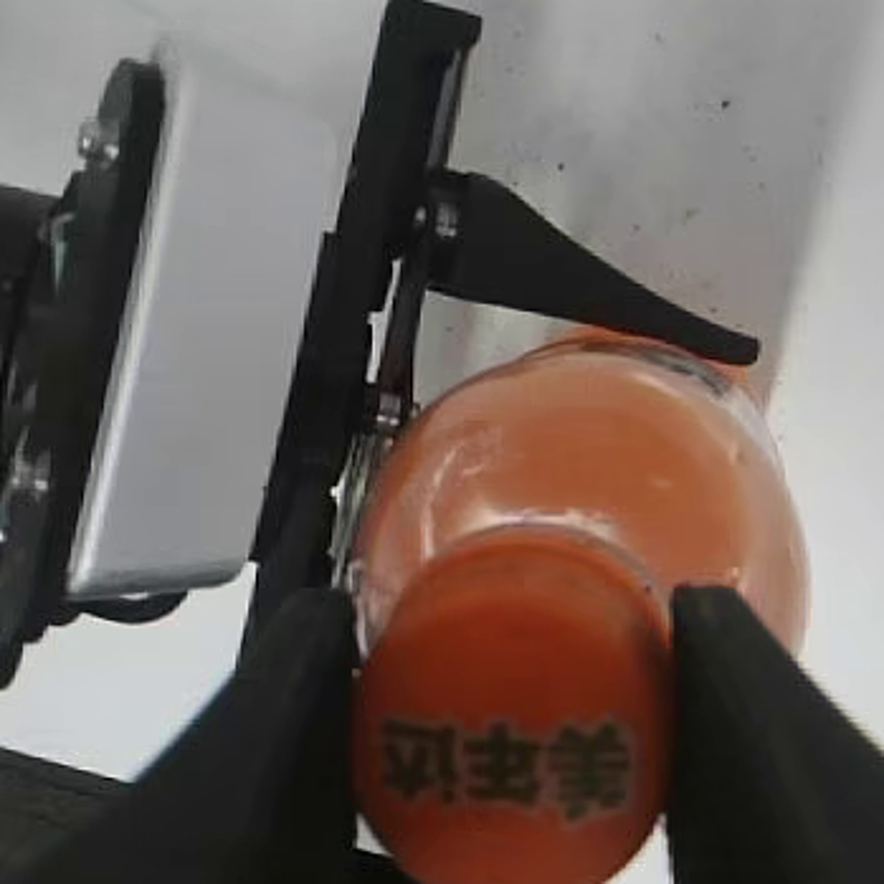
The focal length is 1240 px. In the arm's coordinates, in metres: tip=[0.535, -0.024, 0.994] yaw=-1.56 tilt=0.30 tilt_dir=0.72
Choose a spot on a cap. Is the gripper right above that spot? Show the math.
Cap: pixel (512, 758)
Where the gripper would land: (519, 681)
Offset right in the picture ~ 0.000 m
Offset up in the picture ~ -0.007 m
Picture right, in the arm's axes = (cos(yaw), sin(yaw)) = (cos(-1.56), sin(-1.56)) = (0.011, -1.000)
Picture up, in the arm's axes = (-sin(yaw), cos(yaw)) = (1.000, 0.011)
Move = offset right * picture right + offset up * picture up = 0.000 * (0.011, -1.000) + (-0.007) * (1.000, 0.011) = (-0.007, 0.000) m
New position = tip + move = (0.535, -0.024) + (-0.007, 0.000) = (0.528, -0.024) m
Distance to move = sqrt((-0.007)**2 + 0.000**2) = 0.007 m
Lined up (within 0.02 m)? 0.007 < 0.02, so yes
